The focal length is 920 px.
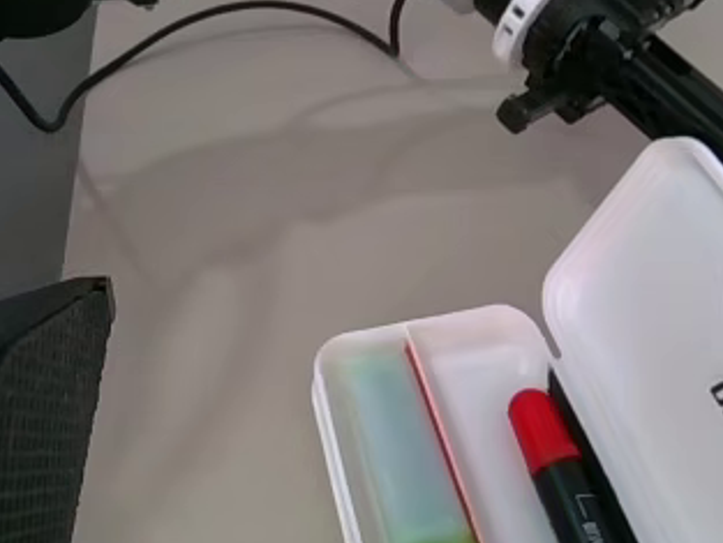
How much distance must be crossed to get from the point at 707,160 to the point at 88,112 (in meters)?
0.32

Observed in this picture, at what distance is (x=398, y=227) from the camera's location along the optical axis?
0.41 metres

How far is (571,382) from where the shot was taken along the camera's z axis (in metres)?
0.34

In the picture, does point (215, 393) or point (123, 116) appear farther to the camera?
point (123, 116)

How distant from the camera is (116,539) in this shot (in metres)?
0.31

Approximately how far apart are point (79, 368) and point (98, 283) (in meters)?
0.01

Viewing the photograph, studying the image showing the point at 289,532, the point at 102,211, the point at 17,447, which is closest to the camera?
the point at 17,447

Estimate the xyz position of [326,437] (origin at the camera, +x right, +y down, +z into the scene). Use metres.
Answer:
(-0.013, 0.060, 0.331)

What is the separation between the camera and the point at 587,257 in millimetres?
345

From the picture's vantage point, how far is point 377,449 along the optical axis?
0.33 metres

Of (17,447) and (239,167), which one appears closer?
(17,447)

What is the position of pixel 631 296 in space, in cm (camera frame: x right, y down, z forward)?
(9.6, 0.9, 32.5)

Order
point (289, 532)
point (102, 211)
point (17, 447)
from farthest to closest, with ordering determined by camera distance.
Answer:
point (102, 211)
point (289, 532)
point (17, 447)

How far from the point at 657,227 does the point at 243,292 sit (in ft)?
0.55

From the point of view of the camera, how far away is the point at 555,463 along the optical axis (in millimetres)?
315

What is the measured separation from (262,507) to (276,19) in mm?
320

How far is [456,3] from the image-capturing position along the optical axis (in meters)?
0.39

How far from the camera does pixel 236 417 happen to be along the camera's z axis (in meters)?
0.34

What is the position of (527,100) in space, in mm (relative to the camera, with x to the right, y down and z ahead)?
(69, -71, 376)

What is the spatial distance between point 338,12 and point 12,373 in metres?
0.49

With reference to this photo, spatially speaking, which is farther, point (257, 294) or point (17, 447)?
point (257, 294)

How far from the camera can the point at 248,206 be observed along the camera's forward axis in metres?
0.42

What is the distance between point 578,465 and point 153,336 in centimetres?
17.2
